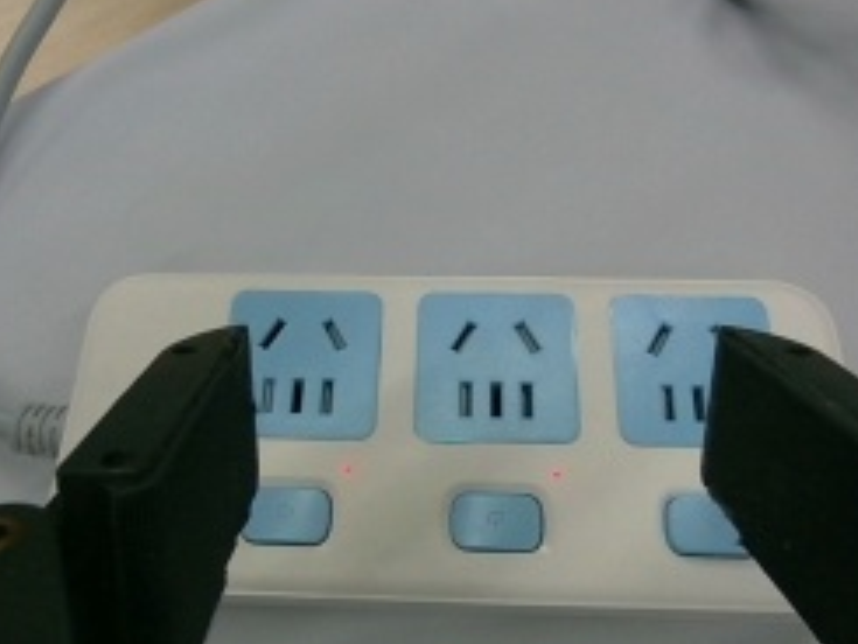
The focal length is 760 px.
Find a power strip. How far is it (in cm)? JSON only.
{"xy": [478, 404], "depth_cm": 16.1}
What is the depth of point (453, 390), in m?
0.16
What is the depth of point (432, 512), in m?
0.15
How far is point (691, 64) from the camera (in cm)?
23.6
